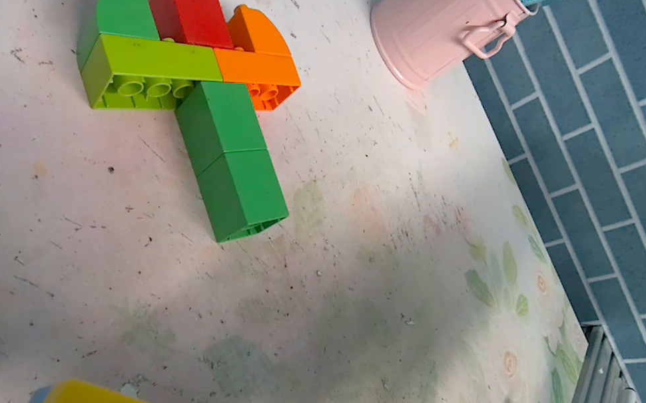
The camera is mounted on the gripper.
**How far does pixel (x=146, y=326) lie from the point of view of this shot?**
Approximately 21 cm.

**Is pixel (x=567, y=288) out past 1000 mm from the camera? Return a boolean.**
false

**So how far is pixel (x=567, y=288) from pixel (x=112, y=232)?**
About 66 cm apart.

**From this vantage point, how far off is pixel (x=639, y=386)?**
Roughly 66 cm from the viewpoint.

